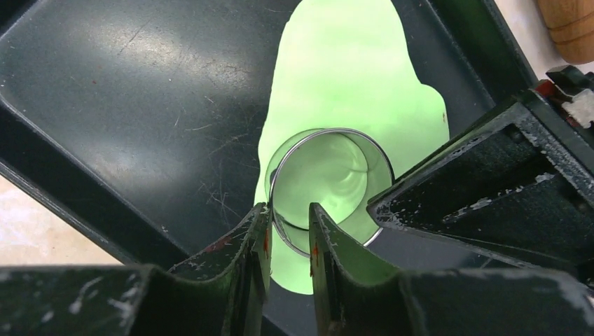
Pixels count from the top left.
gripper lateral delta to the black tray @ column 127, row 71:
left by 0.09 meters
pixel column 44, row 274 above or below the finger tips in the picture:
below
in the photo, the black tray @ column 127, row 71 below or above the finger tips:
above
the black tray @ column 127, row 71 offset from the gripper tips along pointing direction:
0.06 meters
